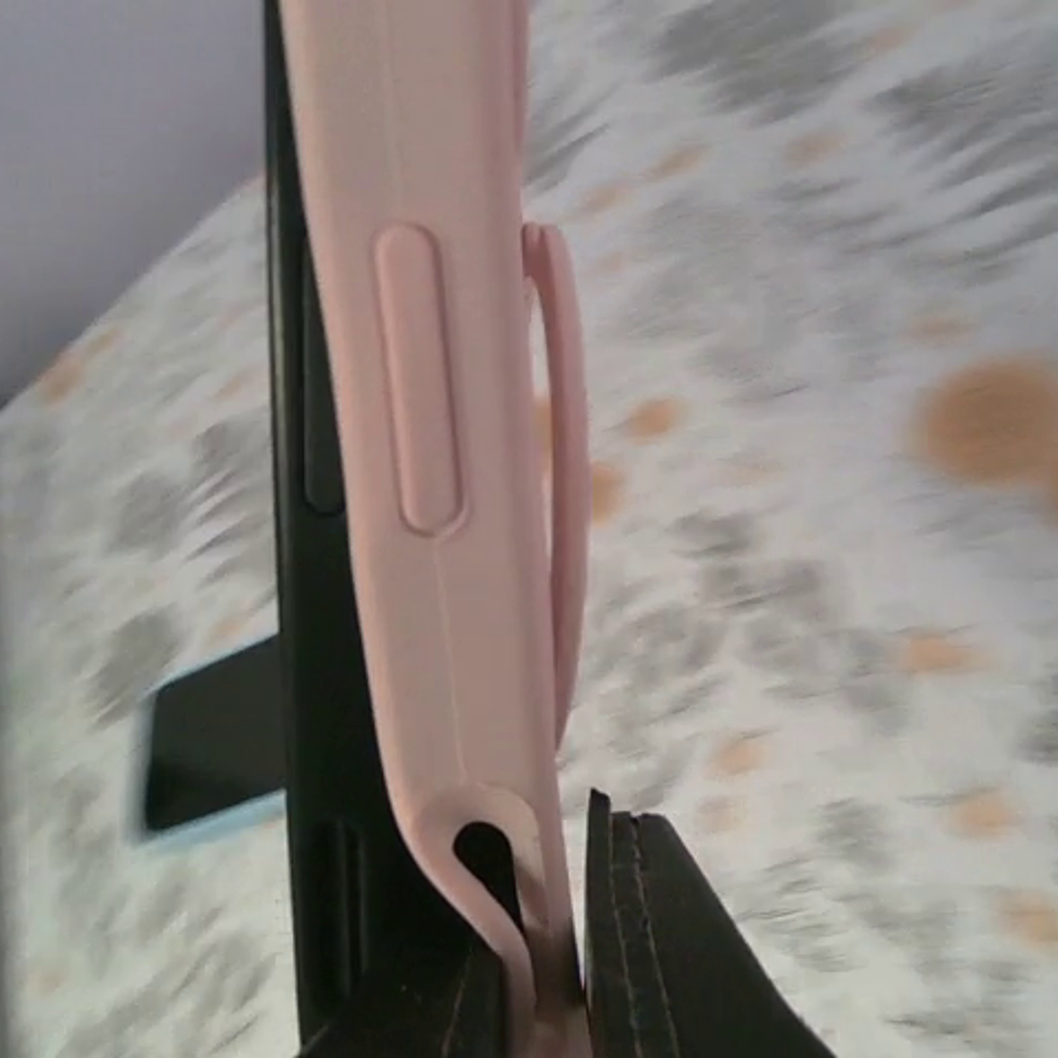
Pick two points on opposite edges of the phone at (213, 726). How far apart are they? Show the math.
Real size ≈ 7.4 cm
Edge pixels: (213, 662), (213, 836)
Size in the image = 836 - 662 = 174 px
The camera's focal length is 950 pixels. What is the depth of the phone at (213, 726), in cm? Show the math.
Depth = focal length × real size / size in the image = 950 × 7.4 / 174 = 40.4 cm
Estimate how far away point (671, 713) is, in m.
0.306
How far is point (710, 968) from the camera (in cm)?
6.3
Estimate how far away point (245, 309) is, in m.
0.550
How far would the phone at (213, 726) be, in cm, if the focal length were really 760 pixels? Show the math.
Depth = focal length × real size / size in the image = 760 × 7.4 / 174 = 32.3 cm
